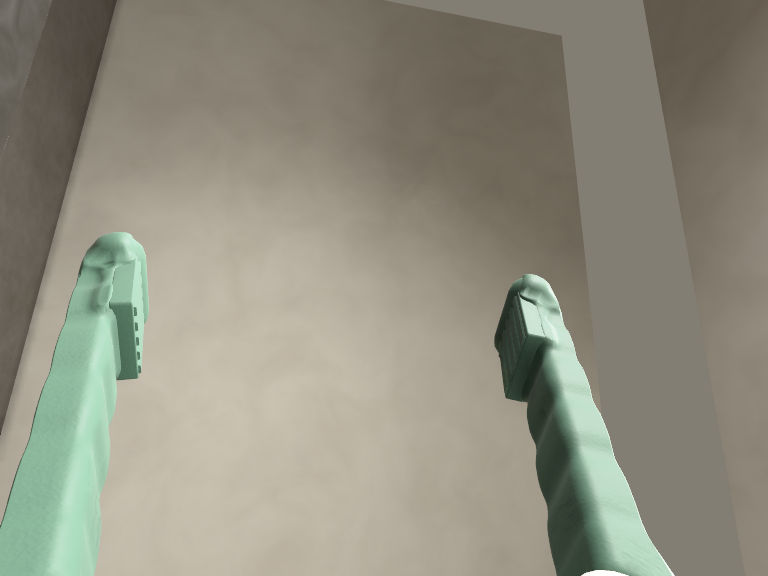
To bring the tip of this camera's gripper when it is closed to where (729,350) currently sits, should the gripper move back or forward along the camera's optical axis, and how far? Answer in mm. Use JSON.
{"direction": "forward", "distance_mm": 1796}

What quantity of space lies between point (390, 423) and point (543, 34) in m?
3.01

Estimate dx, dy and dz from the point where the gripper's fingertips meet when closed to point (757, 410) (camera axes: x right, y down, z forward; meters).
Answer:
(1.426, 0.460, 1.656)

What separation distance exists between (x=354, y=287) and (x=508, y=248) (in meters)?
0.99

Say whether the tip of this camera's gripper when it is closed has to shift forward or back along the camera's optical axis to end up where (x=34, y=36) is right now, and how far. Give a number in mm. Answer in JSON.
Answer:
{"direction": "forward", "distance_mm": 476}

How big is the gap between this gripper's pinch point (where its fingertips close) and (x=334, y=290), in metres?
2.51

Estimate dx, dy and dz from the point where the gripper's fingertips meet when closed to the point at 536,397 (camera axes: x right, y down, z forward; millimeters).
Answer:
(61, 29, -38)

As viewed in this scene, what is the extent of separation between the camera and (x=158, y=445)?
2.27m

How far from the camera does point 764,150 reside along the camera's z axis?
1.90m

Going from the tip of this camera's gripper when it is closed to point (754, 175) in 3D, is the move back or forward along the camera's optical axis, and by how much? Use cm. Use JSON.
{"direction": "forward", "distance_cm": 175.7}

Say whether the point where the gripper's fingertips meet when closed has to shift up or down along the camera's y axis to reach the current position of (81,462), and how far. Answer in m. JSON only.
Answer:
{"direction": "down", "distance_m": 0.028}

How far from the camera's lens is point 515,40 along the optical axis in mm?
3513

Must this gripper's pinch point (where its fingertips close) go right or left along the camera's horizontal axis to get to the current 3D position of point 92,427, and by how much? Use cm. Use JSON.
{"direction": "left", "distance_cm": 3.8}

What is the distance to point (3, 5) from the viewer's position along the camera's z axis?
1.913ft

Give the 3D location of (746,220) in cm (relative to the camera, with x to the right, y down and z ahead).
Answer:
(145.5, -27.1, 195.0)

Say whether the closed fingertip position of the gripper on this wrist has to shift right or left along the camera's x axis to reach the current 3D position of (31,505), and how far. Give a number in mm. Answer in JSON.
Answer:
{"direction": "left", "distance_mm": 37}

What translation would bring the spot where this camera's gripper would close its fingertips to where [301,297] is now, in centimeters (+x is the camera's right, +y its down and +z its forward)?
(-42.8, 4.9, 244.9)

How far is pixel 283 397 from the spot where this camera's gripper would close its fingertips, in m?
2.39

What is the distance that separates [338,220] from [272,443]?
1.26 meters

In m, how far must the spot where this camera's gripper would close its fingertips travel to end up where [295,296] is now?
2.49
